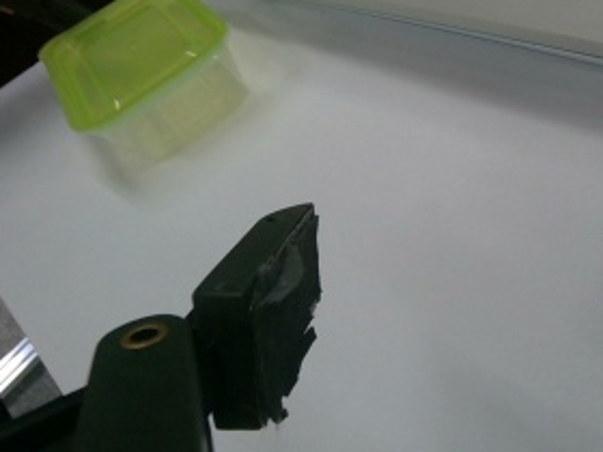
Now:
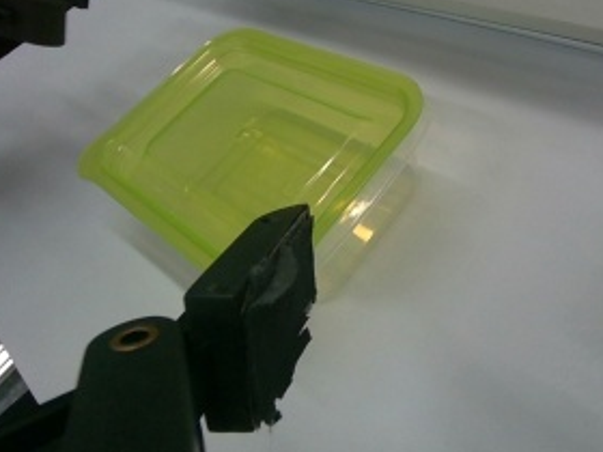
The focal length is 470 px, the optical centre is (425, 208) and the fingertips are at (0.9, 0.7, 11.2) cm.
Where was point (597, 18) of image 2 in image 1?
[600, 32]
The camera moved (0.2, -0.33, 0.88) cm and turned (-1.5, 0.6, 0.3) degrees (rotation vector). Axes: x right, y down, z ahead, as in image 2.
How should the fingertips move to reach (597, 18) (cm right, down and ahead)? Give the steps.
Same point in image 1: (600, 32)
Lens distortion: small
With the camera's turn undone = (600, 32) rotated by (1.5, -0.6, -0.3) degrees = (595, 18)
Parallax in x = 595 − 597 = -2 px, too small to triangulate
Depth ≈ 24.2 cm
Right of the camera = (x − centre x) × depth ÷ focal length = (597 − 425) × 24.2 ÷ 470 = 8.9 cm
Down from the camera = (y − centre y) × depth ÷ focal length = (18 − 208) × 24.2 ÷ 470 = -9.8 cm
From the fingertips = (right, down, depth) − fingertips = (8.9, -9.8, 24.2) − (0.9, 0.7, 11.2) = (8.0, -10.5, 13.0) cm
Between the fingers? no
